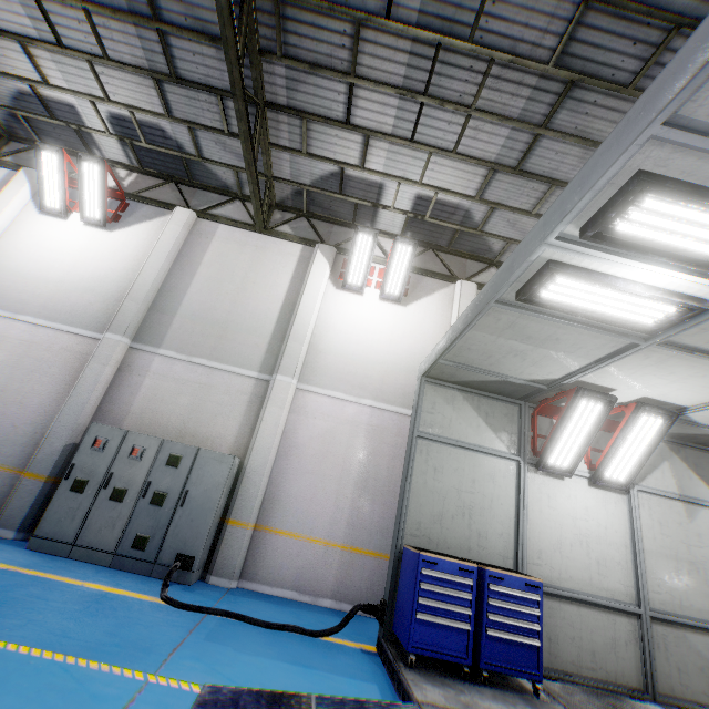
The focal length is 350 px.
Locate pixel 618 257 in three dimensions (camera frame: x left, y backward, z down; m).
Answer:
(-2.34, -3.14, -0.86)

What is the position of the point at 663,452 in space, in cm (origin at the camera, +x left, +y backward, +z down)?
(-574, -659, 182)

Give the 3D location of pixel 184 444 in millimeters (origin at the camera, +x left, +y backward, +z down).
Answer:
(3277, -6832, 1740)

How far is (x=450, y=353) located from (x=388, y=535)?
13.6 ft

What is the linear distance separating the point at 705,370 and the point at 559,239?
3255 millimetres

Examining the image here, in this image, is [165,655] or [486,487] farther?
[486,487]

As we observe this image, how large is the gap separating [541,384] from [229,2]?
769 centimetres

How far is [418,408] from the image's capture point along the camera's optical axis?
6.28m

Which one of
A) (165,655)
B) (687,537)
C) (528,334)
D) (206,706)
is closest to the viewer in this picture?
(206,706)

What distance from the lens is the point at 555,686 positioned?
4676 mm

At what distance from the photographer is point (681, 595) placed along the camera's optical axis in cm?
568

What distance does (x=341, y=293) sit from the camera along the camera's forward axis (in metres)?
9.34

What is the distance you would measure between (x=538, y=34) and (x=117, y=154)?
34.1 ft

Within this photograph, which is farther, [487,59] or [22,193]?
[22,193]

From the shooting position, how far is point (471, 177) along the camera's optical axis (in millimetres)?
8203

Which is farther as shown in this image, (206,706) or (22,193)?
(22,193)

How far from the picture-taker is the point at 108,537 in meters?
6.11

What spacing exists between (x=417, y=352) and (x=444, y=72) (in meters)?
5.66

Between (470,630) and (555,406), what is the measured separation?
3921 millimetres

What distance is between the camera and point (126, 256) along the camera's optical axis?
29.4 ft

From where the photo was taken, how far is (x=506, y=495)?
5.94 meters

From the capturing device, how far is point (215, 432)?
761 centimetres

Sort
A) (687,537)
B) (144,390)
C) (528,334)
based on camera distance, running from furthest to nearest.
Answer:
(144,390), (687,537), (528,334)
